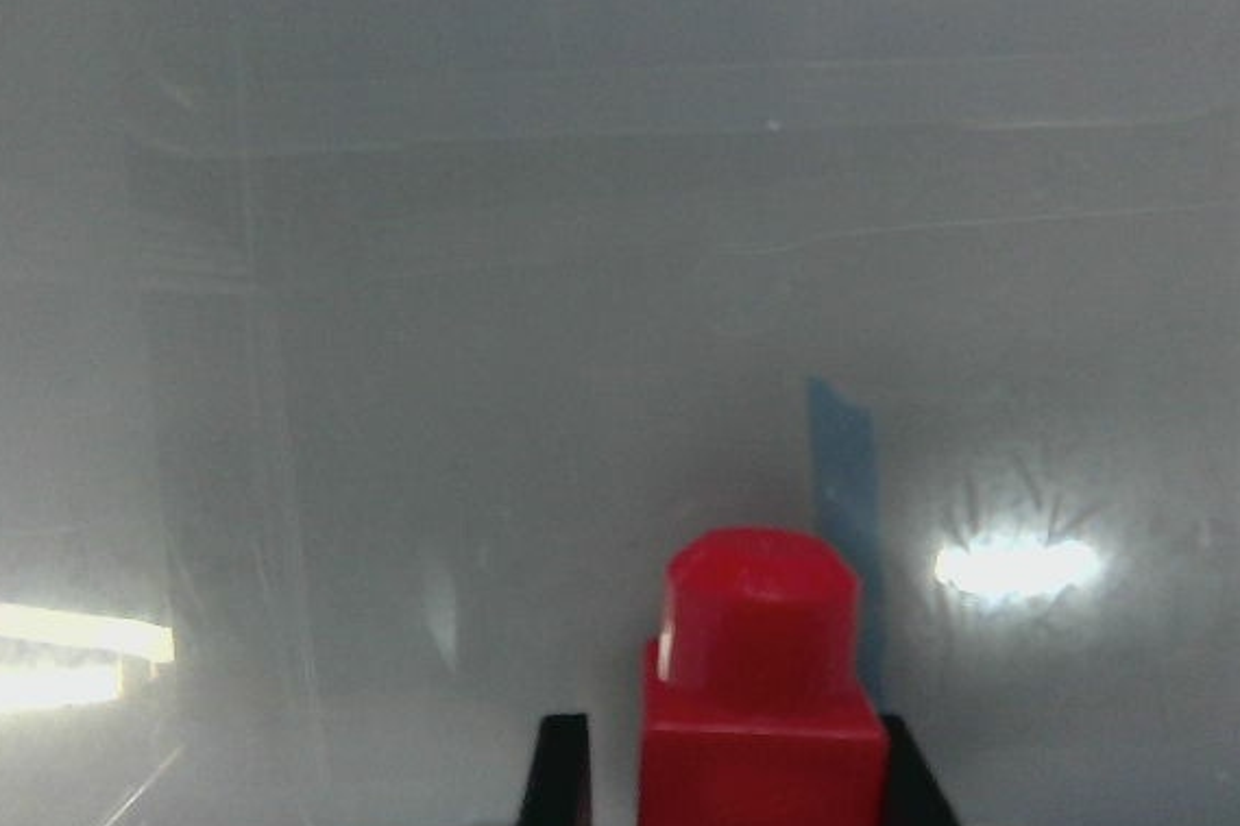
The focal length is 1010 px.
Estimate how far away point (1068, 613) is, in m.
0.16
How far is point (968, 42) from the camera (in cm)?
14.9
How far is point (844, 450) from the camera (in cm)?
15.7
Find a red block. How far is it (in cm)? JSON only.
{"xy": [766, 746], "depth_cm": 13.0}
